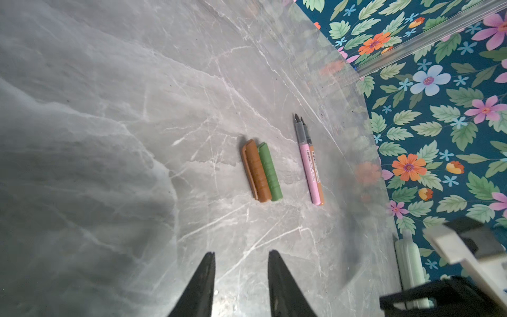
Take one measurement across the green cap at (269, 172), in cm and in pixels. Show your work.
Actual size ≈ 5.8 cm
Edge pixels: (262, 142), (277, 200)
Size in pixels = √((277 − 262)² + (200 − 142)²) = 60 px
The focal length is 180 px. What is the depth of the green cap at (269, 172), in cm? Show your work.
Depth = focal length × actual size ÷ size in pixels = 180 × 5.8 ÷ 60 = 17.4 cm
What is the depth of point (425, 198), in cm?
58.4
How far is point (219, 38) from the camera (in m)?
0.186
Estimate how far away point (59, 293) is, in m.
0.081
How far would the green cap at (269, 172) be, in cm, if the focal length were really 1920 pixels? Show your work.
Depth = focal length × actual size ÷ size in pixels = 1920 × 5.8 ÷ 60 = 185.6 cm
